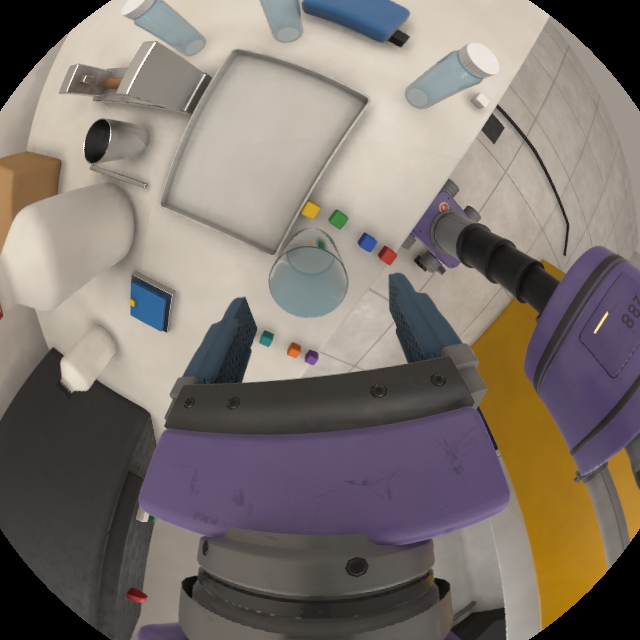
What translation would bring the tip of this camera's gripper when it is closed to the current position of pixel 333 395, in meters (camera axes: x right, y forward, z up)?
(0.005, -0.092, -0.033)

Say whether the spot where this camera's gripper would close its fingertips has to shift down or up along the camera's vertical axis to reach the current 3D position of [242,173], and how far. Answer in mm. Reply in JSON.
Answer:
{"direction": "up", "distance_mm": 202}

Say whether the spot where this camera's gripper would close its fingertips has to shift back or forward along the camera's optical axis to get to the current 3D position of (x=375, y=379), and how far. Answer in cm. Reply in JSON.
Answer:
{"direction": "back", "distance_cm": 9.0}

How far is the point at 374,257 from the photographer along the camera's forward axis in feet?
1.178

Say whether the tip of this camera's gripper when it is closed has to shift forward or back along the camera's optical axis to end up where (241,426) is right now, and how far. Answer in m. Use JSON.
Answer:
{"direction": "back", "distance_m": 0.096}

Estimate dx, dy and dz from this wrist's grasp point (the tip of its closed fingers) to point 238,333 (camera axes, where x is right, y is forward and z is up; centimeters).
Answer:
(-4.8, -2.1, -2.0)

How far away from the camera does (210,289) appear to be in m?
0.388

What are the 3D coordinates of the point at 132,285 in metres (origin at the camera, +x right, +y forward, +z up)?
(-0.369, 0.344, 0.068)

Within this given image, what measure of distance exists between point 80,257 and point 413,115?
20.57 inches

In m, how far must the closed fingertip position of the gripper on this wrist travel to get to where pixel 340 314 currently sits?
0.271

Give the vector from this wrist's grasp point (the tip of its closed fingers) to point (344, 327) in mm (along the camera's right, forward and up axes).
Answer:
(167, 1404, -63)

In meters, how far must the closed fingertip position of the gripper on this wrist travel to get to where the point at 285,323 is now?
0.287

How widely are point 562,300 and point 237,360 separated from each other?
436 mm

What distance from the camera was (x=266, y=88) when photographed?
0.199 metres

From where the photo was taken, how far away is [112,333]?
1.471 feet

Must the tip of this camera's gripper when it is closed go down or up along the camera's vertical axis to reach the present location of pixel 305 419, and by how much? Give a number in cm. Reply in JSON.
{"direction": "down", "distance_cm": 3.8}

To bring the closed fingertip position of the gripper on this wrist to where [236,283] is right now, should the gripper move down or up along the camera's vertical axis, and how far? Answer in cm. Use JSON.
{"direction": "up", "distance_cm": 5.2}

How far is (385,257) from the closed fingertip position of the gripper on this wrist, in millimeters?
226

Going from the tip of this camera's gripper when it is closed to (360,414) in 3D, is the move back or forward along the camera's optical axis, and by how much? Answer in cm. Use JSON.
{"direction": "back", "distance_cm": 9.8}

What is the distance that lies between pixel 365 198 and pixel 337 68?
21.7cm
